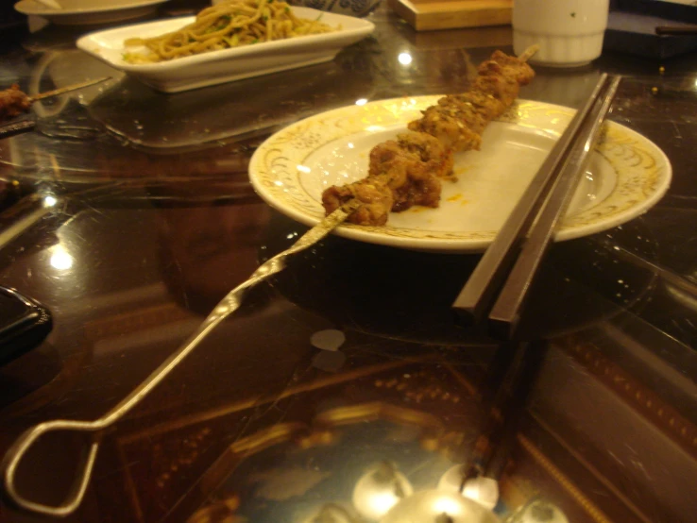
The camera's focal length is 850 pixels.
<question>Next: depth of the white rectangular plate at pixel (225, 59) minus depth of the white ceramic dish at pixel (476, 173). Answer in cm. A rough figure will do. Write numbers in words.</question>
<answer>sixteen centimetres</answer>
<question>So which is further, the pair of chopsticks at pixel (534, 221) or the skewer on table at pixel (68, 89)?</question>
<answer>the skewer on table</answer>
<question>camera to the grilled meat skewer at pixel (432, 145) distance pls
Answer in cm. A rough figure will do. Write numbers in words.</question>
<answer>forty centimetres</answer>
<question>nearer the camera? point (167, 264) or point (135, 37)</question>
<answer>point (167, 264)</answer>
<question>Let me know the depth of point (93, 396). Answer in cm. A rough figure will do. Write numbers in words.</question>
<answer>thirty centimetres</answer>
